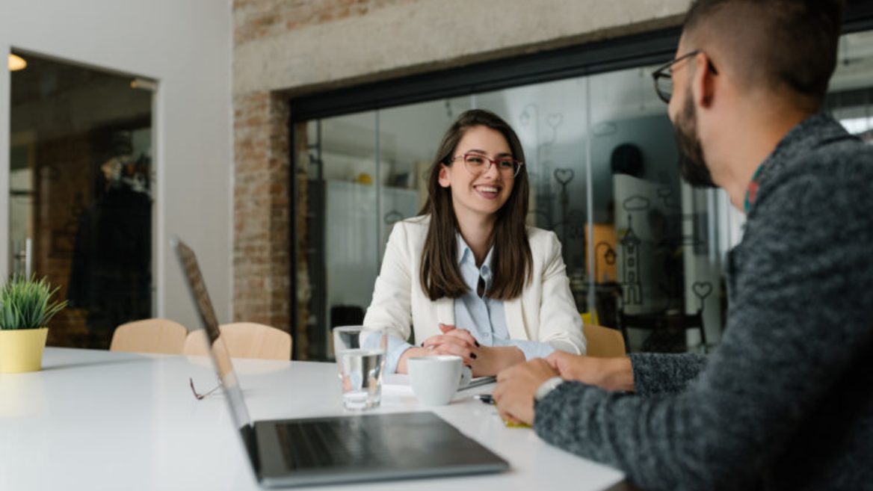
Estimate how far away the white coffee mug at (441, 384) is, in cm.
122.3
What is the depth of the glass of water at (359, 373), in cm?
122.8
